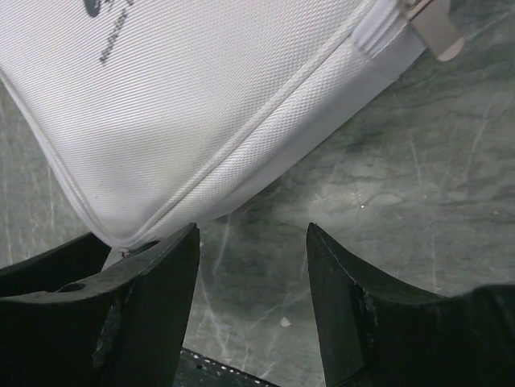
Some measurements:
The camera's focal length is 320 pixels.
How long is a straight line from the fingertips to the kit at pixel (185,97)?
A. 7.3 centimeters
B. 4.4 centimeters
A. 7.3 centimeters
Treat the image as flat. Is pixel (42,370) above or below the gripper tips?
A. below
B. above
A. below
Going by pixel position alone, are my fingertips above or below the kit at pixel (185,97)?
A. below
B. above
A. below
